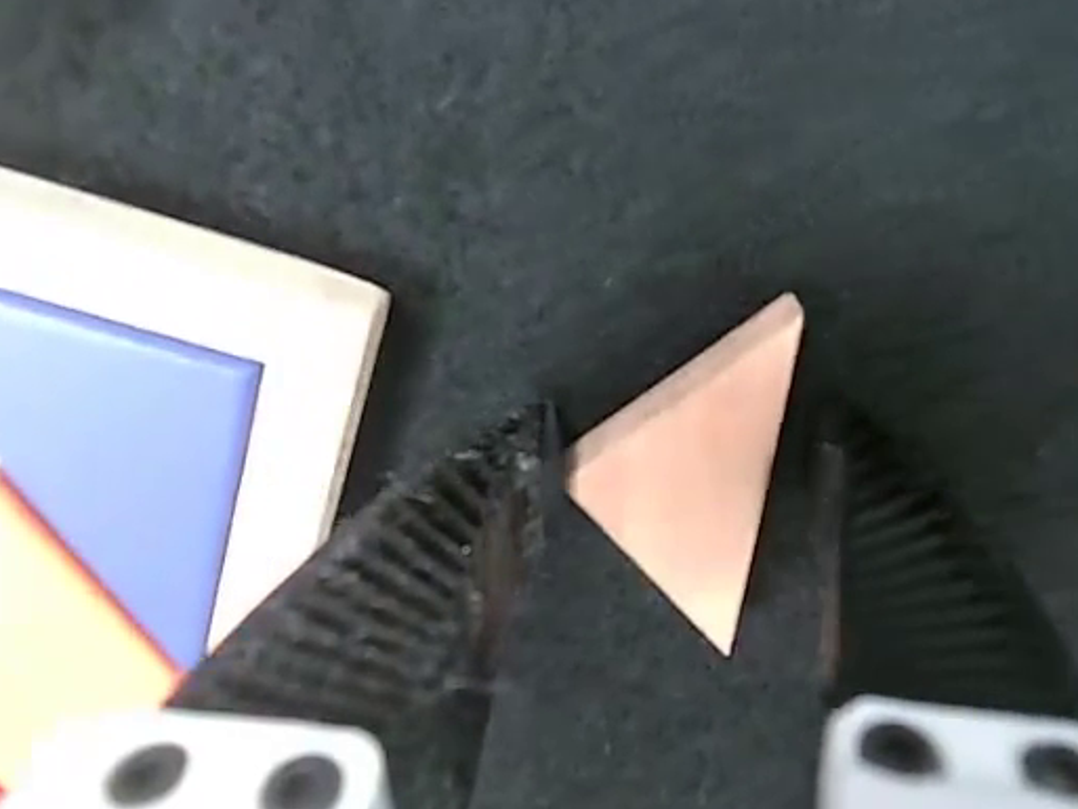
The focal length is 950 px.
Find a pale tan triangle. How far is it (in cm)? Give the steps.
Position in the image: (690, 488)
Endpoints: (583, 435), (770, 477)
Apparent span = √((770 - 583)² + (477 - 435)²) = 192 px
Real span ≈ 2.4 cm
Depth = focal length × real span / apparent span = 950 × 2.4 / 192 = 11.9 cm
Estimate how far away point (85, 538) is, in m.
0.122
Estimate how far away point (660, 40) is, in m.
0.101
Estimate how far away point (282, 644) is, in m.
0.088
